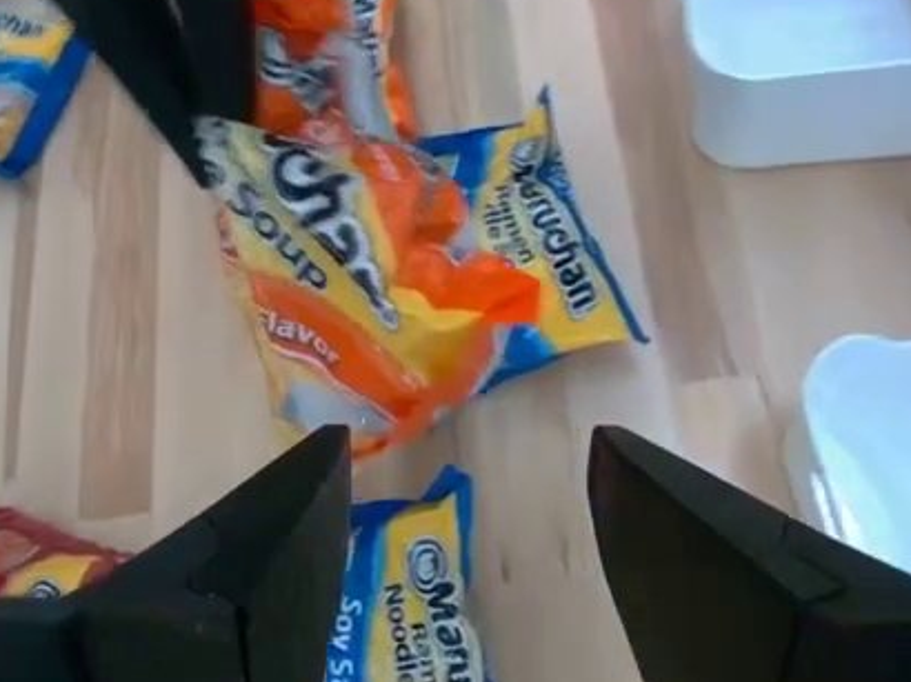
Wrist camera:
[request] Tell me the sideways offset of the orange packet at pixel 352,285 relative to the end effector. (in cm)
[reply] left: 2.1 cm
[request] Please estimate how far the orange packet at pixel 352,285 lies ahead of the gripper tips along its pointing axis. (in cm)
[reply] 3.6 cm
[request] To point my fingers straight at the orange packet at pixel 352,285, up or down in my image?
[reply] up
